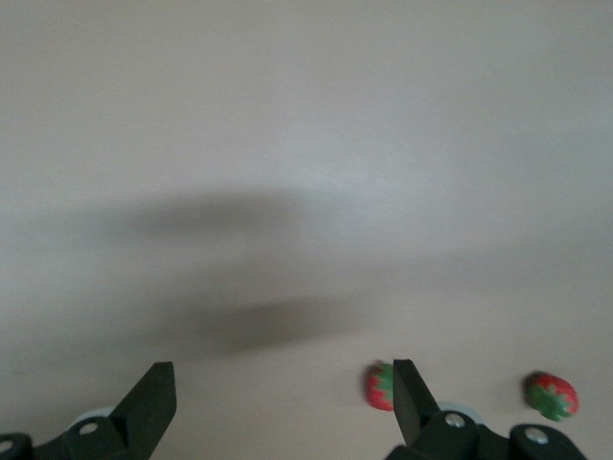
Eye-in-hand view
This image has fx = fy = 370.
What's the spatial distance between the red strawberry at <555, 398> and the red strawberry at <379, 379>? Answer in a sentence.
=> Between the red strawberry at <555, 398> and the red strawberry at <379, 379>, the distance is 5.5 inches.
